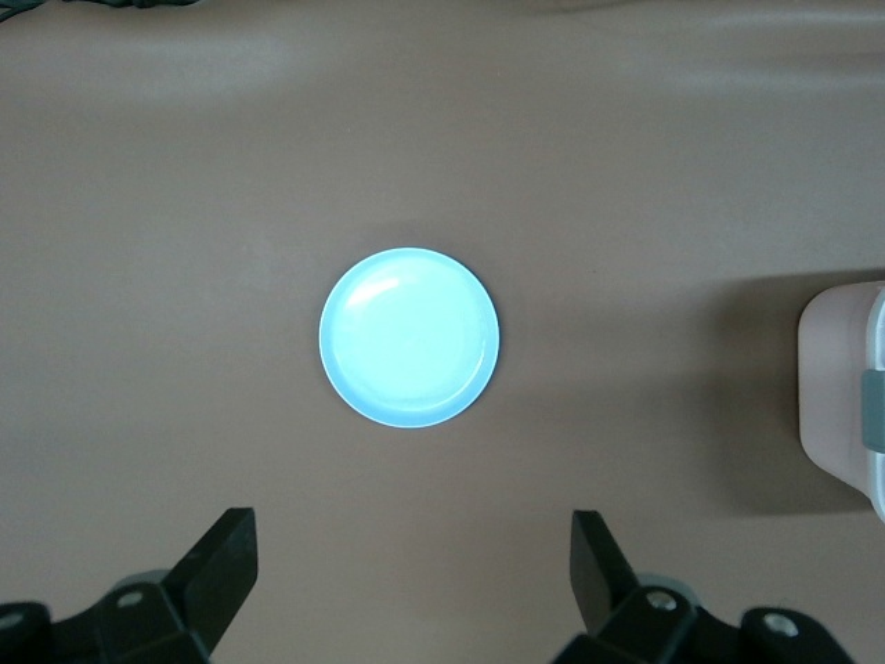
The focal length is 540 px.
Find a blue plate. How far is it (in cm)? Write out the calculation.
Position in the image: (410, 335)
Opposite edges: (320, 337), (498, 337)
Size in pixels = 498 - 320 = 178 px
True size ≈ 18.4 cm
Depth = focal length × true size / size in pixels = 540 × 18.4 / 178 = 55.8 cm
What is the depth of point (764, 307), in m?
0.557
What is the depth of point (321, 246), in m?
0.563
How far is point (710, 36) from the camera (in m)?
0.539
